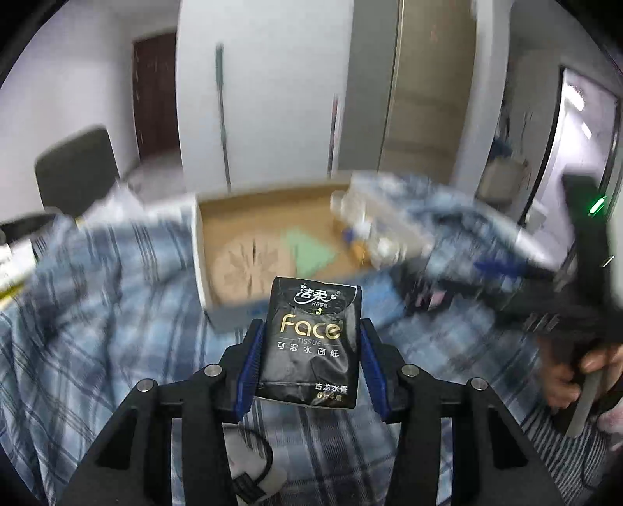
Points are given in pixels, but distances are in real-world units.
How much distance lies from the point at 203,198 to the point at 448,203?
376 millimetres

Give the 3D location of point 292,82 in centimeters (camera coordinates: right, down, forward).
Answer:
(-10.3, -98.5, 103.5)

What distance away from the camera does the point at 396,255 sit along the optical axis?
24.1 centimetres

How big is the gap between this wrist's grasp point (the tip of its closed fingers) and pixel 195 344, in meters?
0.113

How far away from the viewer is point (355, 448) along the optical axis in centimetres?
12.3

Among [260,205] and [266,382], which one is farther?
[260,205]

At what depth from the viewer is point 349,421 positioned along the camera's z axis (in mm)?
140

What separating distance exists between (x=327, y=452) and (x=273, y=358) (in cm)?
9.0

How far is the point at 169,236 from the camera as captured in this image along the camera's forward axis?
0.250m

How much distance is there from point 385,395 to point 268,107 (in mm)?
1386

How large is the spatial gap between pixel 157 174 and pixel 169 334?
3.210 meters

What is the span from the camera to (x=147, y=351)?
0.152m

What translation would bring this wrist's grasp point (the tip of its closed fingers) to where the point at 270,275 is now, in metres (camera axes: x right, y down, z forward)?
(-0.036, -0.024, 0.080)

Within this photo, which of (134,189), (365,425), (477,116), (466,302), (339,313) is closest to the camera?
(339,313)

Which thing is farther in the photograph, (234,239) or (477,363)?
(234,239)

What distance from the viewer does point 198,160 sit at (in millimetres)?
1151

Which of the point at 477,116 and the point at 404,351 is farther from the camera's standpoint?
the point at 477,116

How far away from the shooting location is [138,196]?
2030 millimetres

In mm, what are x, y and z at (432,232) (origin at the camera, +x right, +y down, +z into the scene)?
(187, -47, 334)

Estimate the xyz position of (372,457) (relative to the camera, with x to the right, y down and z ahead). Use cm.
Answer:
(4.1, 13.0, 11.7)

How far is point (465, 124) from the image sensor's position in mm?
1107

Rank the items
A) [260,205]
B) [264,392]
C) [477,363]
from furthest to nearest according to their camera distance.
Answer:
1. [260,205]
2. [477,363]
3. [264,392]

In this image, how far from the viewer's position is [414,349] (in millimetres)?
190

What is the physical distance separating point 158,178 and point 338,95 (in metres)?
2.357

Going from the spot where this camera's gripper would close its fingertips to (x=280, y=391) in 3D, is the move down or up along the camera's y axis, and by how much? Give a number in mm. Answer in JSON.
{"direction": "down", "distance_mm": 22}

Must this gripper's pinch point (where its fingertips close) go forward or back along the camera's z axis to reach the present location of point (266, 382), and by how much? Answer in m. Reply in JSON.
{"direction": "back", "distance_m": 0.036}
